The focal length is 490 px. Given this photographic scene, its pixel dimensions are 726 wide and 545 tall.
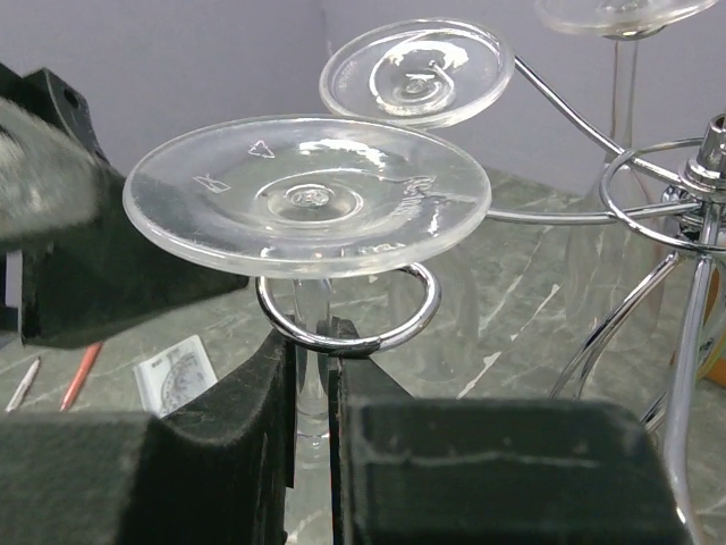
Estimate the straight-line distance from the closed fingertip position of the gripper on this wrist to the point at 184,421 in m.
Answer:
0.081

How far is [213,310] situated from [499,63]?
1.682ft

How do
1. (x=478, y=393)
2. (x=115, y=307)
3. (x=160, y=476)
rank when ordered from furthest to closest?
(x=478, y=393), (x=115, y=307), (x=160, y=476)

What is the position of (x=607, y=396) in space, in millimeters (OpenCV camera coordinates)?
(215, 109, 443)

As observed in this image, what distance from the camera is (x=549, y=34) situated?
0.568 meters

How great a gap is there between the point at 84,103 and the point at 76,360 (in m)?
0.495

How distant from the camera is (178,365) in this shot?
1.804 ft

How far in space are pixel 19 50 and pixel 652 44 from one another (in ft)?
2.244

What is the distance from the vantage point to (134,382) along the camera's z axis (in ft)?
1.783

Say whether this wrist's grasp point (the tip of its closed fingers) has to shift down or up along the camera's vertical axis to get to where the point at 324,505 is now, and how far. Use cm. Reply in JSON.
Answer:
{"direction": "down", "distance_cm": 17.8}

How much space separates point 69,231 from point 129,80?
65.9 cm

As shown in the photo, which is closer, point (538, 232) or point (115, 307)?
point (115, 307)

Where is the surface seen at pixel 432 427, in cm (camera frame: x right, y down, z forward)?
(0.5, 1.0, 3.3)

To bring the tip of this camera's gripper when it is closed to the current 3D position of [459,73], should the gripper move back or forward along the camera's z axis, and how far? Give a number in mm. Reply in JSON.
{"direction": "forward", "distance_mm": 27}

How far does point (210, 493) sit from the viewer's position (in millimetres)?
49

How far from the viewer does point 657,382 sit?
0.447 meters

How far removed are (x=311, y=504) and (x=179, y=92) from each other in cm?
57.6

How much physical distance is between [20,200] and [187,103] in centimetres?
69.5

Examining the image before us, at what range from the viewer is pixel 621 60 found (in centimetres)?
53.0

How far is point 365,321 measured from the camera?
1.832ft

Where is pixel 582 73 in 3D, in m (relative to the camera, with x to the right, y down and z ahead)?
(0.248, -0.226, 0.566)

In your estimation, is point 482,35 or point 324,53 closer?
point 482,35

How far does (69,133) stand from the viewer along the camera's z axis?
0.161 m

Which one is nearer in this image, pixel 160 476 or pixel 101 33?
pixel 160 476

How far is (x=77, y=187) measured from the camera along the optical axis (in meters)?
0.082

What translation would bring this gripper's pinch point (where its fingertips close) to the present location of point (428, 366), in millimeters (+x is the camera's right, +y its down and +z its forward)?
(78, 76, 349)

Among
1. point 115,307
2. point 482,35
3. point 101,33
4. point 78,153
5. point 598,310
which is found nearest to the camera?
point 78,153
